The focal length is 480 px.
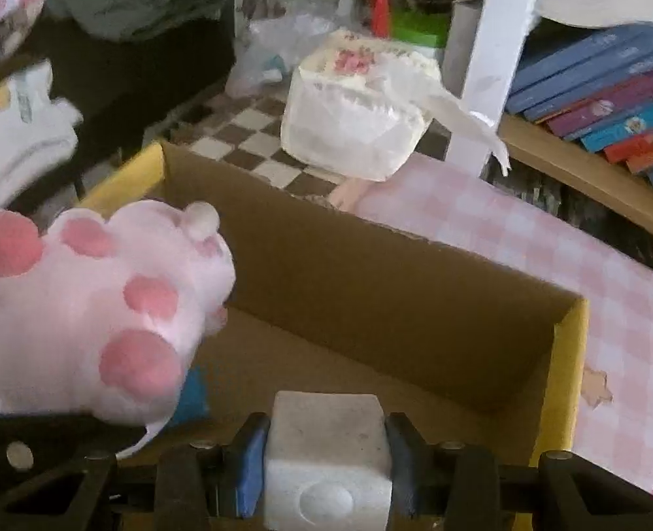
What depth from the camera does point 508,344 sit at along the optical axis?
0.774 feet

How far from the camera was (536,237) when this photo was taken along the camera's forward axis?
0.421 meters

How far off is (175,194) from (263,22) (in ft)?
0.904

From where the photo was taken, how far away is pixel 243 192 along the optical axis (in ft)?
0.832

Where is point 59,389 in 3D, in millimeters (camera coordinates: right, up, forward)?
(-72, -32, 114)

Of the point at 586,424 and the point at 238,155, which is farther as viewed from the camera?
the point at 238,155

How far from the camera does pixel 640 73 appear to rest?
0.395m

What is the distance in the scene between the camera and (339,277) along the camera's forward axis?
0.262 m

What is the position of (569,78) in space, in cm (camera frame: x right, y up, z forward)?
(25.4, 20.3, 44.4)

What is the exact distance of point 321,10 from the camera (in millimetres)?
585

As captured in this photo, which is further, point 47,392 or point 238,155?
point 238,155

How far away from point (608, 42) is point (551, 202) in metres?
0.196

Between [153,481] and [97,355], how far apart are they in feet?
0.161

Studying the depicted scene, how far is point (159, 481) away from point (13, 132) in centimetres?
48.8

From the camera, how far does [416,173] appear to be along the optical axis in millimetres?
467

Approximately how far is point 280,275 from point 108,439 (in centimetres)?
17.5

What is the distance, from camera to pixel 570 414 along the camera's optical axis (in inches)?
6.35

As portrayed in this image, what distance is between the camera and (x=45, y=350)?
116mm

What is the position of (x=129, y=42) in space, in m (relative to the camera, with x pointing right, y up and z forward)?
(-0.238, 0.276, 0.517)

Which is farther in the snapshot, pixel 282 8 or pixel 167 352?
pixel 282 8

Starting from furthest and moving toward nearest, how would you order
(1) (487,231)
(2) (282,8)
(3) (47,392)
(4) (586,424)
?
(2) (282,8) > (1) (487,231) > (4) (586,424) > (3) (47,392)

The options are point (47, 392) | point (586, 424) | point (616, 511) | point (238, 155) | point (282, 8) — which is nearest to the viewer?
point (616, 511)

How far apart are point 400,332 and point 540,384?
0.284 ft
